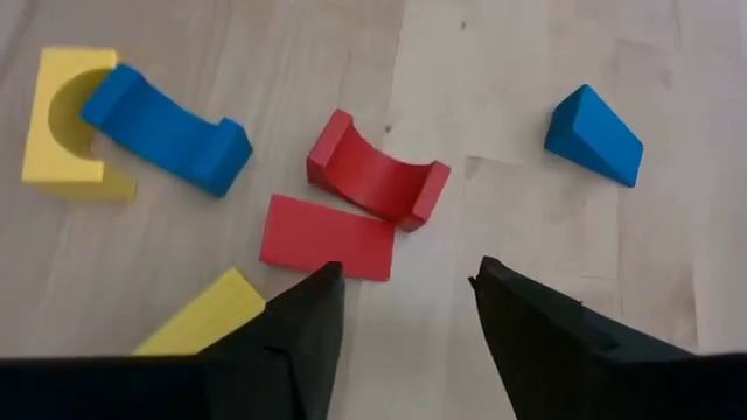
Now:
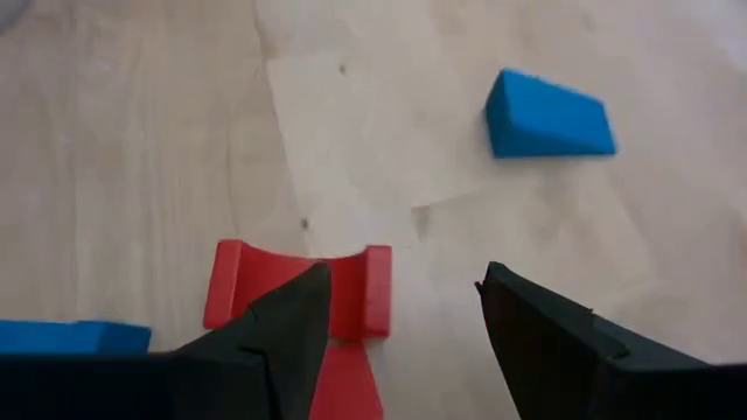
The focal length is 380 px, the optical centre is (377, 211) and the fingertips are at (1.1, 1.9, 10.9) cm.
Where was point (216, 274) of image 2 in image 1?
[326, 131]
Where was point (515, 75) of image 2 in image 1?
[591, 93]
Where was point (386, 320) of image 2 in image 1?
[428, 213]
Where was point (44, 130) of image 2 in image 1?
out of view
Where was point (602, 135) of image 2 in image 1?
[631, 170]
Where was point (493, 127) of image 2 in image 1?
[553, 126]
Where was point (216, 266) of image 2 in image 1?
[328, 125]
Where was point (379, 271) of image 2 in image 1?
[437, 180]
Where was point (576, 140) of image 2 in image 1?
[610, 164]
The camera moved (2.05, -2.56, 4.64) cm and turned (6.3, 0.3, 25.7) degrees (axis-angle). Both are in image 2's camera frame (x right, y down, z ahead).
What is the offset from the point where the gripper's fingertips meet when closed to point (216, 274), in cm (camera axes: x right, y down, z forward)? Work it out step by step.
Match in image 1: (326, 131)
Lens distortion: small
Corrected for the turn = (326, 131) rotated by (-6.3, -0.3, -25.7) degrees = (305, 202)
Parallax in x = 305 - 216 = 89 px
Pixels from centre = 305 - 377 = -72 px
Depth = (focal length × move right - pixels from centre × move ahead) / parallax = (380 × 2.05 - (-72) × 4.64) / 89 = (779 - (-334.08)) / 89 = 1113.08 / 89 = 12.5 cm
Right of the camera = (x - centre x) × depth / focal length = (216 - 377) × 12.5 / 380 = -5.3 cm
Down from the camera = (y - centre y) × depth / focal length = (274 - 211) × 12.5 / 380 = 2.1 cm
Offset = (right, down, depth) - fingertips = (-5.3, 2.1, 12.5) - (1.1, 1.9, 10.9) = (-6.4, 0.2, 1.6) cm
Is that point where the fingertips would close? no
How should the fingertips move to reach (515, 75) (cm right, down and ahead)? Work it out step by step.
Match in image 1: (591, 93)
Lens distortion: small, but the point shifts too little to triangulate reliably
Depth ≈ 16.2 cm
Right of the camera = (x - centre x) × depth / focal length = (515 - 377) × 16.2 / 380 = 5.9 cm
Down from the camera = (y - centre y) × depth / focal length = (75 - 211) × 16.2 / 380 = -5.8 cm
Offset = (right, down, depth) - fingertips = (5.9, -5.8, 16.2) - (1.1, 1.9, 10.9) = (4.8, -7.7, 5.3) cm
Is that point where the fingertips would close? no
